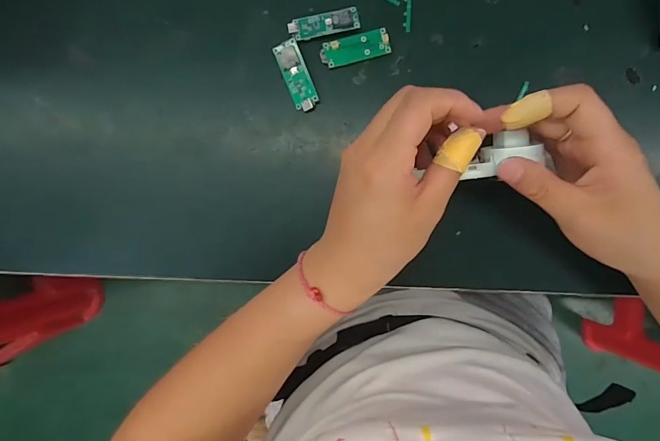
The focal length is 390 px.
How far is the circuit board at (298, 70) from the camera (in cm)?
28.4
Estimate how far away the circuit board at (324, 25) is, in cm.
28.4
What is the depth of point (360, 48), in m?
0.283
